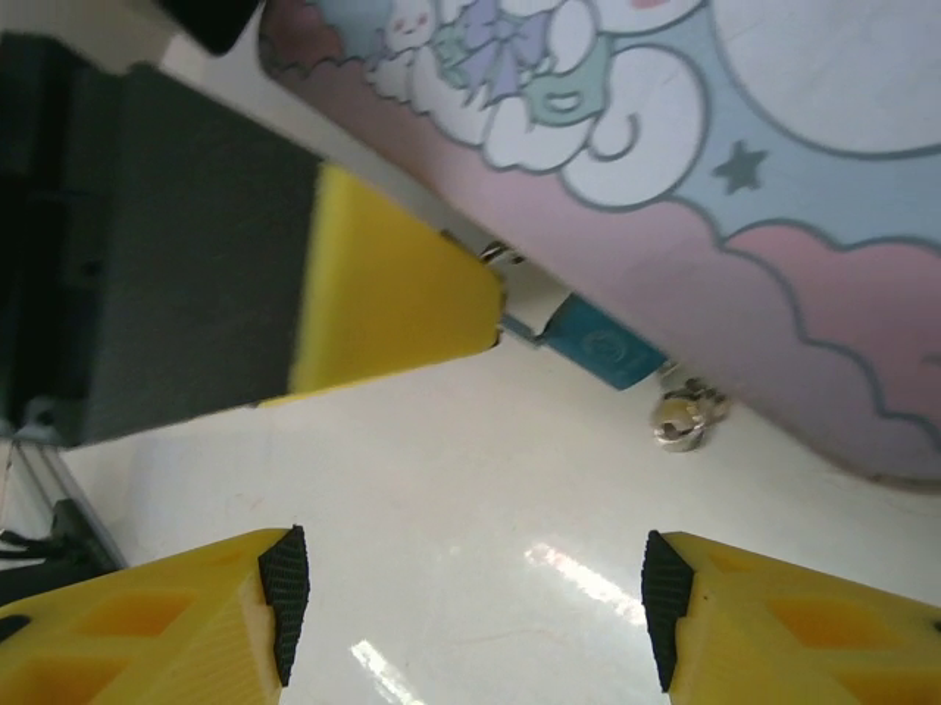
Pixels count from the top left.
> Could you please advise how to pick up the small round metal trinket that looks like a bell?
Grip it gently and lift slowly, as it may be attached to other parts that could snag.
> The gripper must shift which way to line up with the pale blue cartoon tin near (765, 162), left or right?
right
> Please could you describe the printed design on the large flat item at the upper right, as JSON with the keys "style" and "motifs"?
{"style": "pastel cartoon", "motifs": ["white characters", "clouds", "star", "bow"]}
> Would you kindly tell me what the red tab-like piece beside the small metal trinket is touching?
That piece is teal, not red.
